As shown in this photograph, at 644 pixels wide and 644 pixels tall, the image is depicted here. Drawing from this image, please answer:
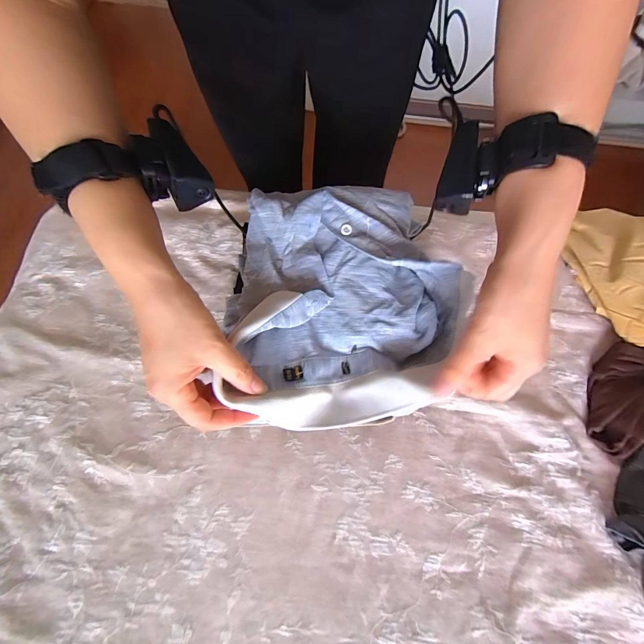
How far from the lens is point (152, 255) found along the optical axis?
0.21 meters

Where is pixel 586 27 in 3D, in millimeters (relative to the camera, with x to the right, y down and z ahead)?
(169, -188, 202)

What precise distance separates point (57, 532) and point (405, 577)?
0.37 metres

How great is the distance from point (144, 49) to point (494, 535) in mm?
710

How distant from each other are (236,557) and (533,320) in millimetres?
364

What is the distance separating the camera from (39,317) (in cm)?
42.2

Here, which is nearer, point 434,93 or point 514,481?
point 514,481

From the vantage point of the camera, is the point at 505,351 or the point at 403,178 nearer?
the point at 505,351

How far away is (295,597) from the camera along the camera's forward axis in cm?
32.4

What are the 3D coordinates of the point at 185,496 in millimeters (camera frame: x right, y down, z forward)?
(-152, 194, 353)

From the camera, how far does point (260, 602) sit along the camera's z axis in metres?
0.32

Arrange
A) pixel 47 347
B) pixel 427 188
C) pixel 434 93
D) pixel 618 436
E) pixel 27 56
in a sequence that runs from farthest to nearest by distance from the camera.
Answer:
pixel 427 188 → pixel 434 93 → pixel 47 347 → pixel 618 436 → pixel 27 56

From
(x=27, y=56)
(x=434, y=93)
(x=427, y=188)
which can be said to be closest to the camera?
(x=27, y=56)

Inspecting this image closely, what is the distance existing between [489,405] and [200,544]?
1.199 ft

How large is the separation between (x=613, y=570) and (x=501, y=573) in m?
0.12

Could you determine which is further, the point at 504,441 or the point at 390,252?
the point at 504,441

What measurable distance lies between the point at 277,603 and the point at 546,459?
334 mm

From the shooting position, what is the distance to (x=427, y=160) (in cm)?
89.5

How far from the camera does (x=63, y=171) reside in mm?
201

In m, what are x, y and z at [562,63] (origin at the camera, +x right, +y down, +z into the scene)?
(0.159, -0.171, 0.210)

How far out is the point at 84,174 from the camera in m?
0.20

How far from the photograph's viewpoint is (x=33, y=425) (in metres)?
0.37

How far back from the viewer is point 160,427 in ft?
1.24
